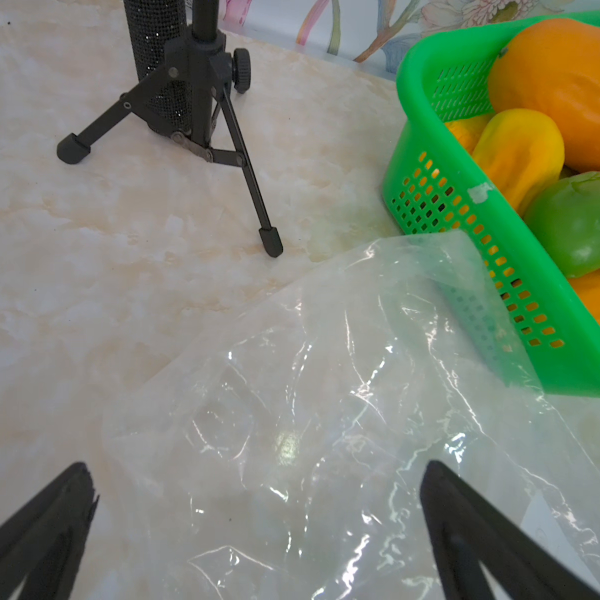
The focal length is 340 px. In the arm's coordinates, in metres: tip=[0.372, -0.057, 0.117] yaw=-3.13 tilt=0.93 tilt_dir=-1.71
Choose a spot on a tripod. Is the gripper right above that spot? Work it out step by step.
Tripod: at (198, 61)
Going straight down, the gripper lands at: (220, 474)
Error right in the image ≈ -0.032 m
Error up in the image ≈ 0.198 m
Image right, in the arm's axes = (cos(yaw), sin(yaw)) = (cos(-3.13), sin(-3.13)) = (-1.000, -0.012)
Image up, in the arm's axes = (-sin(yaw), cos(yaw)) = (0.012, -1.000)
Move = error right × image right + error up × image up = -0.032 × (-1.000, -0.012) + 0.198 × (0.012, -1.000) = (0.034, -0.198) m
Target = tip + move = (0.372, -0.057) + (0.034, -0.198) = (0.406, -0.255) m
Length of the move = √(0.034² + (-0.198)²) = 0.201 m
Lined up (within 0.02 m)? 0.201 ≥ 0.02, so no
